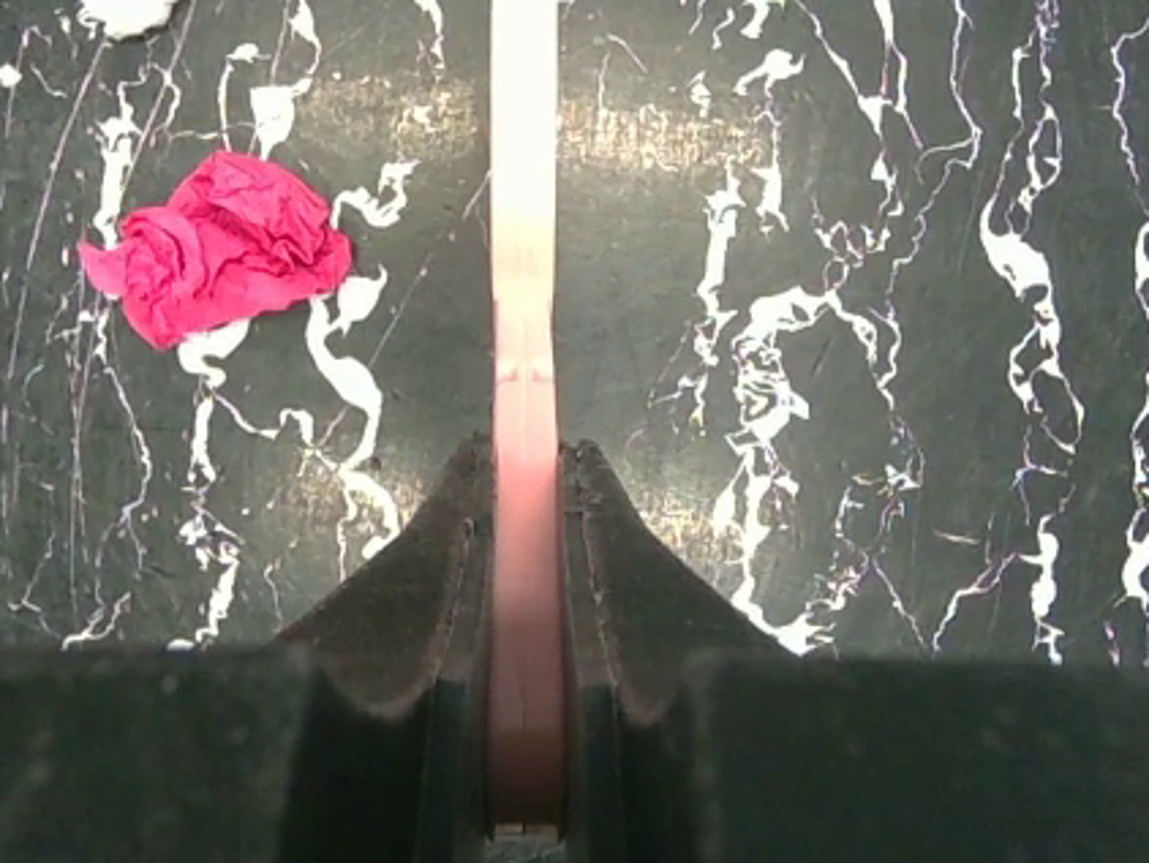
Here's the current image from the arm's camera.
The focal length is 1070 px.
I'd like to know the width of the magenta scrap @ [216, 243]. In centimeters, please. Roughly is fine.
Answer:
4cm
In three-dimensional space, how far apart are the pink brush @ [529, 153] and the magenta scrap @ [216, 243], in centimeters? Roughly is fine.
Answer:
18cm
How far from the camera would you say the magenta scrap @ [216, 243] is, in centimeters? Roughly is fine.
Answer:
30cm
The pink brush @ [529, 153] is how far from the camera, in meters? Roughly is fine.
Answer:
0.15m
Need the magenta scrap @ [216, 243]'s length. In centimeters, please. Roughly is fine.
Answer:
6cm
